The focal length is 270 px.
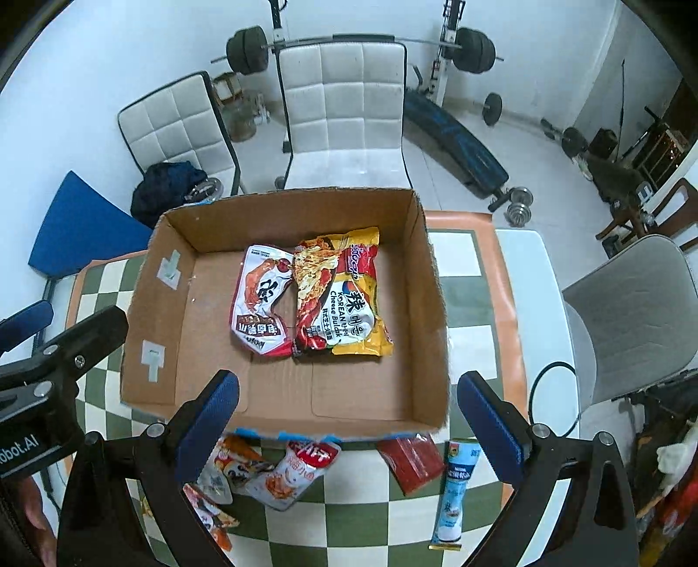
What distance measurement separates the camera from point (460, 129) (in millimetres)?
1277

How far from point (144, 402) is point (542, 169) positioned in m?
2.309

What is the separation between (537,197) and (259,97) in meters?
1.991

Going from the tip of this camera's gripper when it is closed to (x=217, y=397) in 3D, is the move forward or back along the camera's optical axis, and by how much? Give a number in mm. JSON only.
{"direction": "back", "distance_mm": 42}

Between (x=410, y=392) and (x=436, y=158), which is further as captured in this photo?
(x=436, y=158)

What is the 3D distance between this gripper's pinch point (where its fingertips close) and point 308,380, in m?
0.196

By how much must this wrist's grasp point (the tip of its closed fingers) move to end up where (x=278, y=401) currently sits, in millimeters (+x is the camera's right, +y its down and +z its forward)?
(-83, 91, 170)

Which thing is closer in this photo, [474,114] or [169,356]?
[169,356]

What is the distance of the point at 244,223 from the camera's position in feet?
1.054

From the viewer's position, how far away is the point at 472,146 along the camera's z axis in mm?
1248

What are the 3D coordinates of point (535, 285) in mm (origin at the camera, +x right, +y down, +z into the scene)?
(302, -16, 353)

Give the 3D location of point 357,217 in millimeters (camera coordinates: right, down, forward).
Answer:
(13, -95, 320)

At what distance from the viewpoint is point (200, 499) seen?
0.233 meters

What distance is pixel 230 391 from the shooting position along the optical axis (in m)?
0.099

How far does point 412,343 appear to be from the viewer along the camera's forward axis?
311 mm

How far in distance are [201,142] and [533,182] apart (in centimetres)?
188.8

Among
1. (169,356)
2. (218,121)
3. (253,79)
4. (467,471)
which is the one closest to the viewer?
(467,471)

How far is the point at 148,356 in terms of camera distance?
25.8cm

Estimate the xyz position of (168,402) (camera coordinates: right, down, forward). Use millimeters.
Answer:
(-236, 142, 280)

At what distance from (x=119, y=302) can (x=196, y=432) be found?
1.533 feet

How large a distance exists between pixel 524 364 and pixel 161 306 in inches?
19.80

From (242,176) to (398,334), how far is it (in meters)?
1.465

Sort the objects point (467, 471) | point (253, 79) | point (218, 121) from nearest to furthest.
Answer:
point (467, 471)
point (218, 121)
point (253, 79)

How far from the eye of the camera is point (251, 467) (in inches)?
10.66

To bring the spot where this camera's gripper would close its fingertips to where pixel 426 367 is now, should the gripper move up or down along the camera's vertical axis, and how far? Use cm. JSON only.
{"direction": "down", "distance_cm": 3.5}

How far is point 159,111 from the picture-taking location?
578mm

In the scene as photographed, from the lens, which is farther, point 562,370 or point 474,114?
point 474,114
